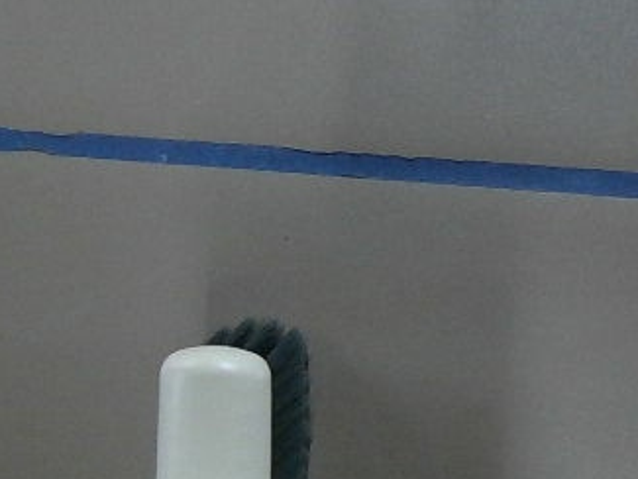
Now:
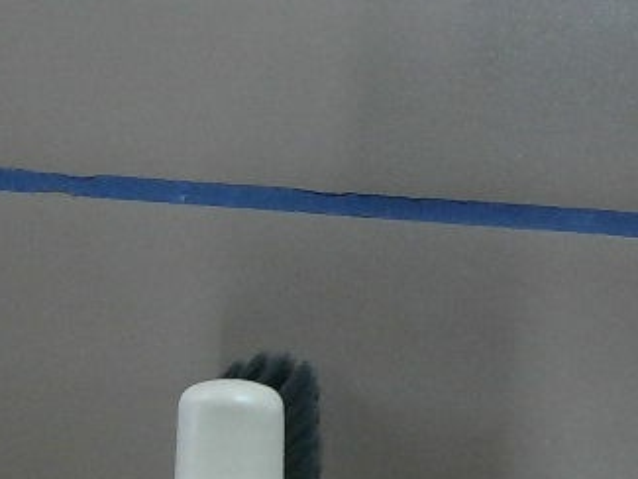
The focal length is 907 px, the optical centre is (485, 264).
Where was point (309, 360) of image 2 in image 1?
[298, 326]
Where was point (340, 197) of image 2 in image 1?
[330, 156]
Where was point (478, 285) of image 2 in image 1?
[474, 249]
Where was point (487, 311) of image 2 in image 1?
[485, 276]
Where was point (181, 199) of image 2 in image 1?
[163, 158]
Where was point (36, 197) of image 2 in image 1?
[11, 156]
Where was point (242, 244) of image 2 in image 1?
[228, 206]
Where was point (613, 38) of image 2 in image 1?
out of view
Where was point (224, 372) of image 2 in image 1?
[209, 339]
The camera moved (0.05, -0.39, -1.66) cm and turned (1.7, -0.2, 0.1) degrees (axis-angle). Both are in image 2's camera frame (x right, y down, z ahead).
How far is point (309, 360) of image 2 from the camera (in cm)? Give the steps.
Match in image 1: (298, 326)
Lens distortion: small
Corrected for the turn = (298, 326) rotated by (-1.7, 0.2, -0.1) degrees = (301, 353)
Parallax in x = 301 - 309 = -8 px, too small to triangulate
Estimated depth ≈ 37.9 cm
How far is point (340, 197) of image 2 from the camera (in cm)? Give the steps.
Match in image 1: (330, 156)
Lens distortion: small
Corrected for the turn = (330, 156) rotated by (-1.7, 0.2, -0.1) degrees = (334, 184)
Parallax in y = 184 - 197 = -13 px
Pixels from centre = 184 - 264 = -80 px
Depth = (focal length * move down - pixels from centre * move ahead) / parallax = (907 * (-0.39) - (-80) * (-1.66)) / (-13) = (-353.73 - 132.8) / (-13) = -486.53 / (-13) = 37.4 cm
